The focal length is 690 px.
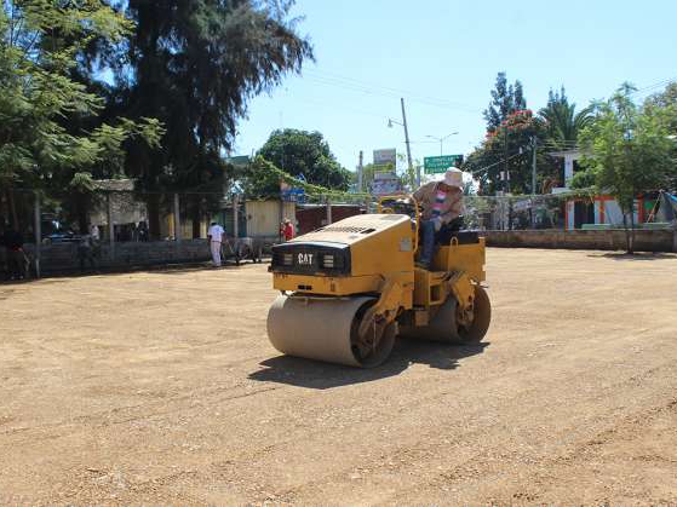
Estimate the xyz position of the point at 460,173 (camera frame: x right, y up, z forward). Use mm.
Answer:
(1485, 971, 8459)

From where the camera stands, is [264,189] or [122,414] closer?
[122,414]

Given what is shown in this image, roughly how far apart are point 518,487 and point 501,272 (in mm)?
15625

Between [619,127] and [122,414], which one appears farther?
[619,127]

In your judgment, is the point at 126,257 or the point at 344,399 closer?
the point at 344,399

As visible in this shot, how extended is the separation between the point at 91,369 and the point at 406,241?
12.3 feet

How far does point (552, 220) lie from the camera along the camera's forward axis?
34151mm

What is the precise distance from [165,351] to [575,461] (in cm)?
551

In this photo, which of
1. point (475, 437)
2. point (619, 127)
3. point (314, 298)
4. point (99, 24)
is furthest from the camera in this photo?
point (619, 127)

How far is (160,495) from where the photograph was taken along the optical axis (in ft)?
13.5

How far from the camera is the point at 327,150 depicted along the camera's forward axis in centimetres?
7405

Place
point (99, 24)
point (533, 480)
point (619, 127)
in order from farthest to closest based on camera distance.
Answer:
point (619, 127), point (99, 24), point (533, 480)

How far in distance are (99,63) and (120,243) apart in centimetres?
731

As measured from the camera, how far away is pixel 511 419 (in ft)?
18.3

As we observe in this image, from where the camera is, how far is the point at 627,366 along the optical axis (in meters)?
7.40

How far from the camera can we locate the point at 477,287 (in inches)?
362

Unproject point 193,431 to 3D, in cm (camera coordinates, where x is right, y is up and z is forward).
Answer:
(-112, -137, 533)

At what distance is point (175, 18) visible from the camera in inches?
1018

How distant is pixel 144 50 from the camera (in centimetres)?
2643

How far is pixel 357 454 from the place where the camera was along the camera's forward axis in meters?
4.81

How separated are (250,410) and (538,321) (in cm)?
619

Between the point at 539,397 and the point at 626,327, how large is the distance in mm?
4384

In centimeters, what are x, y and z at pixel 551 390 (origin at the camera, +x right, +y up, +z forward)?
(197, -127, 647)
